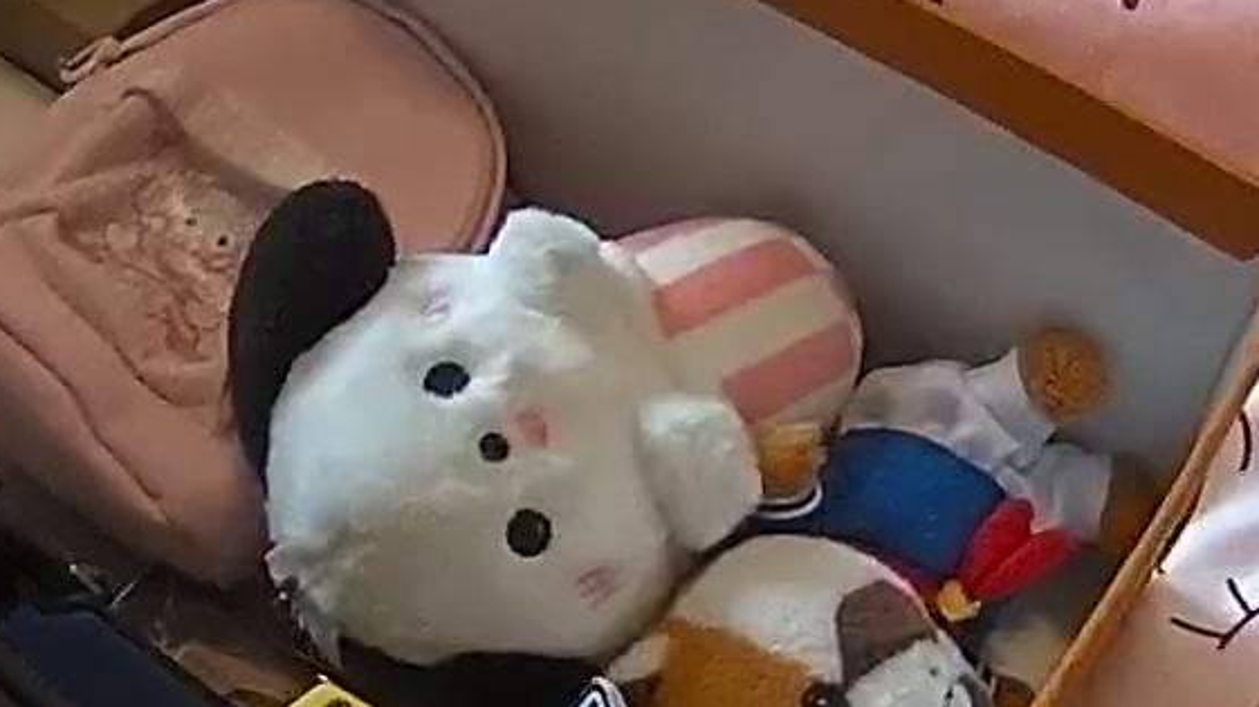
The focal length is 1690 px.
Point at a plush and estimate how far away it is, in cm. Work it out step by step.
Location: (483, 447)
Endpoints: (289, 610), (614, 247)
Apparent span = sqrt((614 - 289)^2 + (610 - 247)^2) = 487 px
True span: about 8.1 cm
Depth = focal length * true span / apparent span = 1690 * 8.1 / 487 = 28.1 cm
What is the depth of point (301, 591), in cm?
26.4
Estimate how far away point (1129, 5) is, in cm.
36.1
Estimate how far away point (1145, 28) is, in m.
0.36
